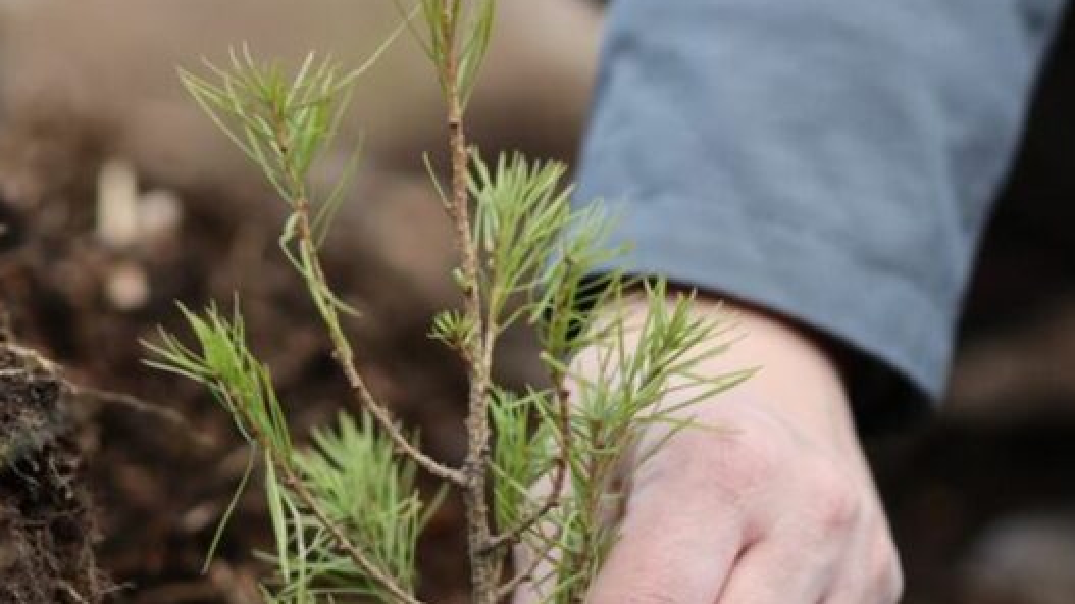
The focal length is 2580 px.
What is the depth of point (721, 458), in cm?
62.2
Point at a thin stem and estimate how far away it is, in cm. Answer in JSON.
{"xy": [480, 427], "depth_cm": 57.0}
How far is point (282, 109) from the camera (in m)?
0.557
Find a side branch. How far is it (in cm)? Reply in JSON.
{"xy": [366, 558], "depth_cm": 58.4}
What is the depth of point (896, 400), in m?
0.732
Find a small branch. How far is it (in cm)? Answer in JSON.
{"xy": [349, 354], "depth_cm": 55.7}
